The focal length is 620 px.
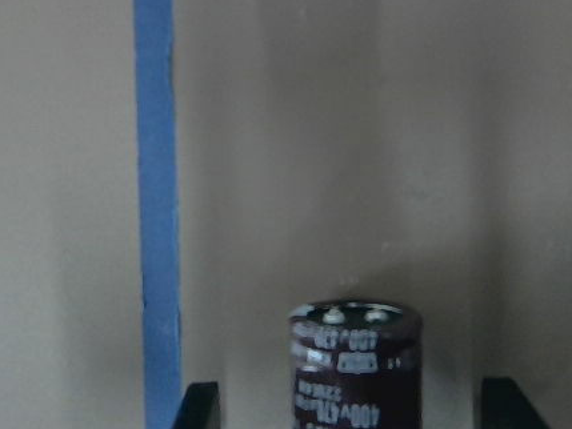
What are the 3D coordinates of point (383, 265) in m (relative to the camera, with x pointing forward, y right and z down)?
(0.154, 0.024, 0.013)

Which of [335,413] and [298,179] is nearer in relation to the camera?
[335,413]

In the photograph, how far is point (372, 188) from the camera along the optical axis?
0.15m

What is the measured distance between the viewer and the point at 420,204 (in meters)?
0.15

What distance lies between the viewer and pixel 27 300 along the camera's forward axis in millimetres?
163

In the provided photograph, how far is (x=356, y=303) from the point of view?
6.06 inches

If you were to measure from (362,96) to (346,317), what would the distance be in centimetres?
5.3

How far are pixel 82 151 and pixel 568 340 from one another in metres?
0.13

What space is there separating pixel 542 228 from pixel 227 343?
0.273ft

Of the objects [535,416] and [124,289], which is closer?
[535,416]

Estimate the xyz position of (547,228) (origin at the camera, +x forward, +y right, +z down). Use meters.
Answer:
(0.149, 0.064, 0.003)

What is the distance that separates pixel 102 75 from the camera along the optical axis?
0.507ft

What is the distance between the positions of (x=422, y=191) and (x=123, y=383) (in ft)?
0.30

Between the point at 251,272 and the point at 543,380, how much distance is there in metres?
0.08

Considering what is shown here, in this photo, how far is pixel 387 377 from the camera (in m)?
0.13

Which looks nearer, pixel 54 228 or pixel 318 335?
pixel 318 335

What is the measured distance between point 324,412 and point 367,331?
0.78 inches

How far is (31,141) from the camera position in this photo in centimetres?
15.8

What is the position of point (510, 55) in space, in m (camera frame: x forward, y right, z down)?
(0.145, 0.054, -0.038)

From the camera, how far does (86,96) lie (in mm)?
155

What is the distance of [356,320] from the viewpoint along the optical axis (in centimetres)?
13.9
